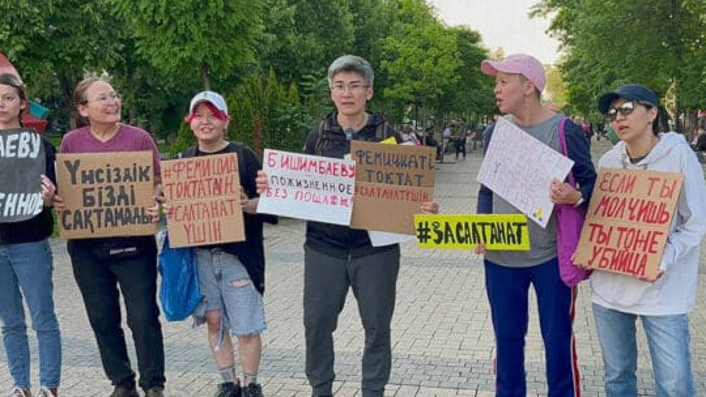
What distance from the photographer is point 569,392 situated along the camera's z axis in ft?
13.8

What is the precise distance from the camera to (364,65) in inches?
176

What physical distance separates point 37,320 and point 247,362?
1.31 m

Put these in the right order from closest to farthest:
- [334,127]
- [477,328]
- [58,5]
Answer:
[334,127]
[477,328]
[58,5]

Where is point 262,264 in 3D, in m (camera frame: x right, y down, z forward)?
(-0.56, 0.40, 4.88)

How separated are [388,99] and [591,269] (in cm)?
3167

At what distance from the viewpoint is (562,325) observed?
4110mm

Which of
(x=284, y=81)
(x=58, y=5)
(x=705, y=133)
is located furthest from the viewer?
(x=705, y=133)

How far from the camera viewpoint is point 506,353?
168 inches

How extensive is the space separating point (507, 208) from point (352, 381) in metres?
1.89

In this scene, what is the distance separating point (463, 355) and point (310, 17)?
2491 centimetres

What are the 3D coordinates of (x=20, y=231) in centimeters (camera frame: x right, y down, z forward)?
(-197, 20, 471)

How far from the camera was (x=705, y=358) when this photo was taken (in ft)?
19.4

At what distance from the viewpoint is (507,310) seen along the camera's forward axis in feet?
13.8

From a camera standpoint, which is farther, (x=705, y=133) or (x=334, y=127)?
(x=705, y=133)

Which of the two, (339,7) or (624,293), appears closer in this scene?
(624,293)

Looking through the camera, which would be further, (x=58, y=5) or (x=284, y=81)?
(x=284, y=81)

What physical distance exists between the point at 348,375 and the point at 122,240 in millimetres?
1868

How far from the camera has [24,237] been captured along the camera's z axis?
15.5 feet

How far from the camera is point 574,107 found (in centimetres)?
7360

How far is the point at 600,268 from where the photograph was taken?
3.78m

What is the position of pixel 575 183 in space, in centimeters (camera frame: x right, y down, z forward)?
(111, -7, 398)

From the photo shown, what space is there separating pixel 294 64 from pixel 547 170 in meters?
25.5
